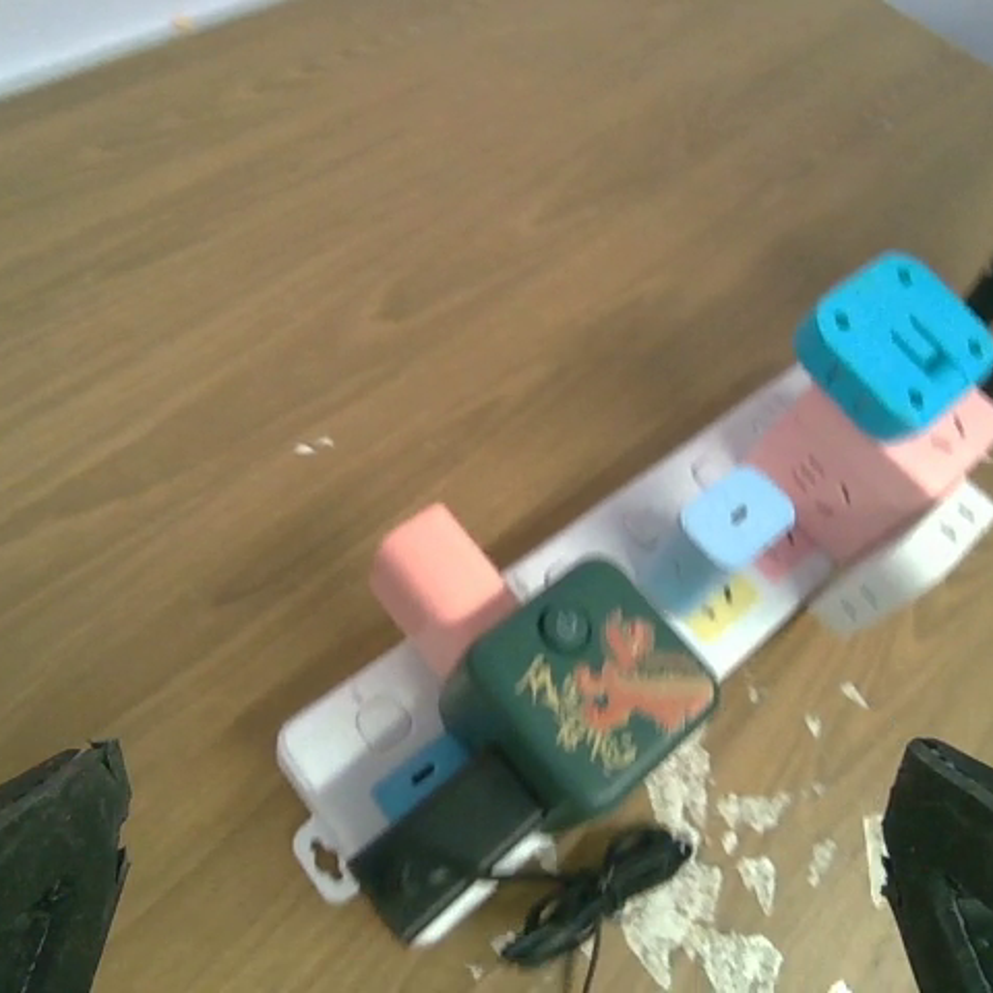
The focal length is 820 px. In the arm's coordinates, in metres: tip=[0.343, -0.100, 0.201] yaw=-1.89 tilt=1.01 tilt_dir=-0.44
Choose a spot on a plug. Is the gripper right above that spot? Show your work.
Plug: at (892, 342)
Where the gripper would land: (407, 906)
Offset right in the picture ~ 0.151 m
Offset up in the picture ~ 0.169 m
Picture right, in the arm's axes = (cos(yaw), sin(yaw)) = (cos(-1.89), sin(-1.89)) = (-0.314, -0.949)
Picture up, in the arm's axes = (-sin(yaw), cos(yaw)) = (0.949, -0.314)
Move = offset right * picture right + offset up * picture up = 0.151 * (-0.314, -0.949) + 0.169 * (0.949, -0.314) = (0.113, -0.196) m
New position = tip + move = (0.343, -0.100) + (0.113, -0.196) = (0.456, -0.296) m
Length of the move = sqrt(0.113**2 + (-0.196)**2) = 0.226 m
Lined up (within 0.02 m)? 0.226 >= 0.02, so no
